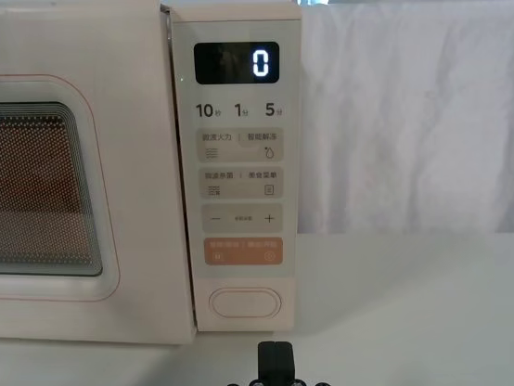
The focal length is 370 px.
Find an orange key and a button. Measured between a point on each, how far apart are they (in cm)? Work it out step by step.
Orange key: at (243, 250), depth ≈ 27.2 cm
Button: at (245, 302), depth ≈ 29.0 cm
Gap in the image plane ≈ 4.2 cm
Depth gap = 29.0 − 27.2 = 1.8 cm
Distance = √(gap in the image plane² + depth gap²) = √(4.2² + 1.8²) = 4.6 cm
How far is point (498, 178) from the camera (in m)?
0.550
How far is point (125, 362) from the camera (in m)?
0.290
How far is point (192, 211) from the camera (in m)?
0.261
